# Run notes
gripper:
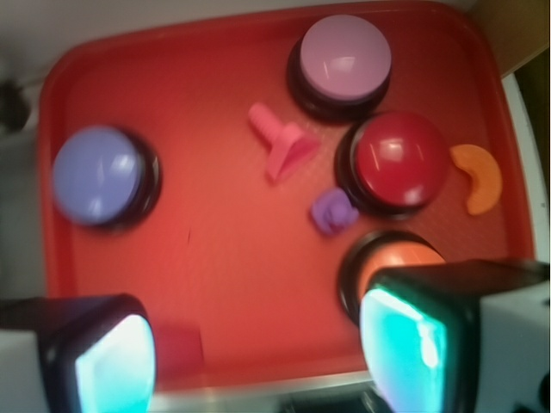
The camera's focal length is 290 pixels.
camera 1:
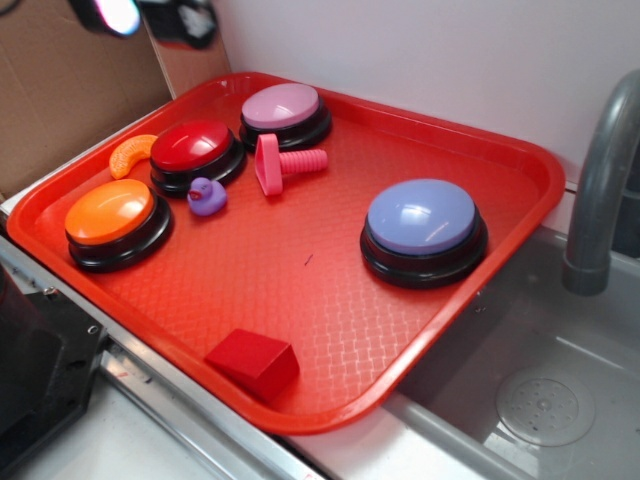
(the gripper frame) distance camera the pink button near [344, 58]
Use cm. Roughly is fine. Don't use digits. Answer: twenty-one centimetres
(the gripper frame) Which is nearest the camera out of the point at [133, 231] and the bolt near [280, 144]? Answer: the bolt near [280, 144]
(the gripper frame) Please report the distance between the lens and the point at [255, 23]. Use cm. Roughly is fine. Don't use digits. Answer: twenty-four centimetres
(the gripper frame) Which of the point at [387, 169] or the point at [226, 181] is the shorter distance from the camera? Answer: the point at [387, 169]
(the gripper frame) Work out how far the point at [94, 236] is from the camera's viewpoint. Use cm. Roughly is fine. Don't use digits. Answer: twenty-three centimetres
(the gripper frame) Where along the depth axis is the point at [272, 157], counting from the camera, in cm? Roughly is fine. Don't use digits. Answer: twenty-one centimetres
